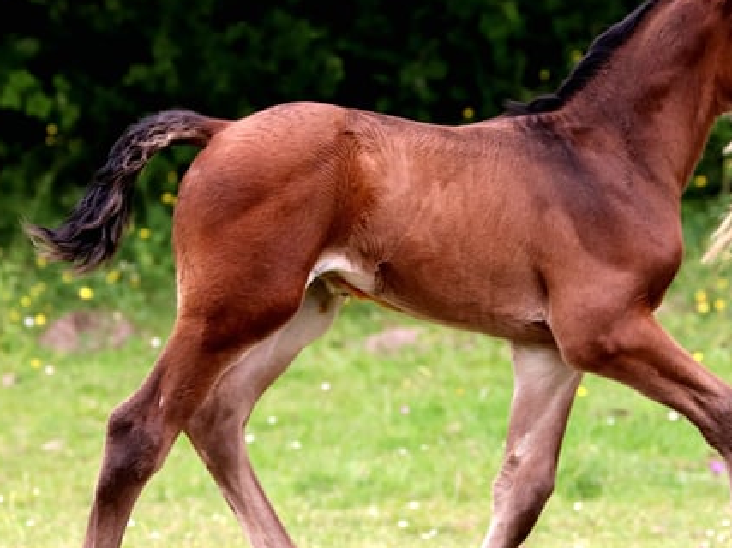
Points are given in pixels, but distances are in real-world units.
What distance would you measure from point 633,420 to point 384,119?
32.7ft

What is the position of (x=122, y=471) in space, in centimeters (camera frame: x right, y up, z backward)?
(-58, -47, -902)

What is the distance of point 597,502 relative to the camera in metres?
16.8

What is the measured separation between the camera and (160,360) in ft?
29.8

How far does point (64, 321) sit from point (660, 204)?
44.1ft

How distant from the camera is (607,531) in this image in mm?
15738

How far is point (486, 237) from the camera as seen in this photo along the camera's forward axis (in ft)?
30.6

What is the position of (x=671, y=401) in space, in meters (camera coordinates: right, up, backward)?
(0.76, -0.32, -9.43)

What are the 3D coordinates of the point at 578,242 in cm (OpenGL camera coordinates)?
(53, 8, -941)

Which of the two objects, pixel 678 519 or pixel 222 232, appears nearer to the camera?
pixel 222 232

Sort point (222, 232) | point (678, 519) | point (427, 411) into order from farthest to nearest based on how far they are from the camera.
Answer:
point (427, 411) → point (678, 519) → point (222, 232)

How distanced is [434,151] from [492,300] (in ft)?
1.30

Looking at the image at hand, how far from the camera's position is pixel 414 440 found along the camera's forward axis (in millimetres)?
18943

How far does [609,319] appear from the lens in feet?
30.4

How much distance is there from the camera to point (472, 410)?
19.8 meters

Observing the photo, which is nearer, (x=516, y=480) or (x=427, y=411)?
(x=516, y=480)

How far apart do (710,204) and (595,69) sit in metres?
16.8

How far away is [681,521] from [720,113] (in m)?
6.10

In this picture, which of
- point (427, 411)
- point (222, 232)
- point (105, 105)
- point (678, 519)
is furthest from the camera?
point (105, 105)

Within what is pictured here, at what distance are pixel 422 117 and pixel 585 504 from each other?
10.6 m

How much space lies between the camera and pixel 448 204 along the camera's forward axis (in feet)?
30.5

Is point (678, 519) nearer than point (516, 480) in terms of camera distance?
No

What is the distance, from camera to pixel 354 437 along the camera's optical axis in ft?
62.6
